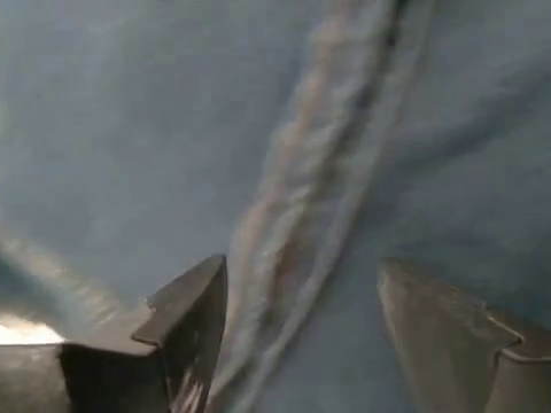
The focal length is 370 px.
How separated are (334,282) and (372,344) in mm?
23

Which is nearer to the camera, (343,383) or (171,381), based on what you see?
(171,381)

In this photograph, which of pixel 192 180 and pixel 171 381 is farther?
pixel 192 180

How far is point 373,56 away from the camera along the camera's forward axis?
0.106 metres

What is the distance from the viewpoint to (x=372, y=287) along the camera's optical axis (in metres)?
0.115

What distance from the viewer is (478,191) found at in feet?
0.325

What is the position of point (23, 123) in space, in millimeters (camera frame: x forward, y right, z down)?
(181, -125, -41)

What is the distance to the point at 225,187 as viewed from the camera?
0.135 m

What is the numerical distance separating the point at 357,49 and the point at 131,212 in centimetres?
10.9

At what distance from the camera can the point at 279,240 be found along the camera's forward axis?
12.3 cm

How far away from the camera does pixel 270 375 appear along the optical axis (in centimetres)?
13.3

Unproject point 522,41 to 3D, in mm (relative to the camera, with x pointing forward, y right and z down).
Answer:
(92, 61, -41)

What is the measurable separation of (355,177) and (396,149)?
0.014 m

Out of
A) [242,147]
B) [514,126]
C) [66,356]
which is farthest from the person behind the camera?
[242,147]

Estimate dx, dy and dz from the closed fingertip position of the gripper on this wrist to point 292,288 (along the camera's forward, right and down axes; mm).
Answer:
(14, -3, 8)

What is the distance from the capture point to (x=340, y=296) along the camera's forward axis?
0.119m

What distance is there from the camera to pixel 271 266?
12.4 centimetres

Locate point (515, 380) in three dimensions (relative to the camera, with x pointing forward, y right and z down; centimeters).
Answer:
(5.8, 3.8, 2.7)

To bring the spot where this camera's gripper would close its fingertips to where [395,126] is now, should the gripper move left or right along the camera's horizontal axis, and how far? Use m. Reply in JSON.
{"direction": "right", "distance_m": 0.025}

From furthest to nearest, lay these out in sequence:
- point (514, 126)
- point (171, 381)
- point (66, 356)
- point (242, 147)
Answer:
point (242, 147)
point (514, 126)
point (171, 381)
point (66, 356)

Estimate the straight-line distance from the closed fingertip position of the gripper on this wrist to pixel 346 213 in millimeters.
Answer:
22

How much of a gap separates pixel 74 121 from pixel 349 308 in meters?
0.142

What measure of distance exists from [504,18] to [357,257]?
74 millimetres

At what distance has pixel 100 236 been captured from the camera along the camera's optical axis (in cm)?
16.7

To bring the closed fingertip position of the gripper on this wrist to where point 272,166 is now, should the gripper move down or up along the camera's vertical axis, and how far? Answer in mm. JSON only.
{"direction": "up", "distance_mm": 32}

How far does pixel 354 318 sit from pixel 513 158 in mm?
64

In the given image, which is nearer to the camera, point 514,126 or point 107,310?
point 514,126
